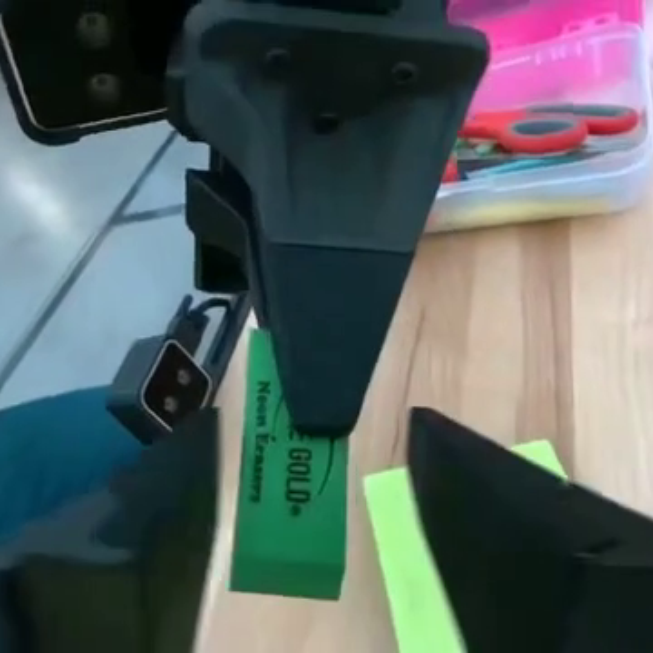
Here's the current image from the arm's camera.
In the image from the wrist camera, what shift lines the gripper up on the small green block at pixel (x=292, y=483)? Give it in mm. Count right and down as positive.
(-4, 9)
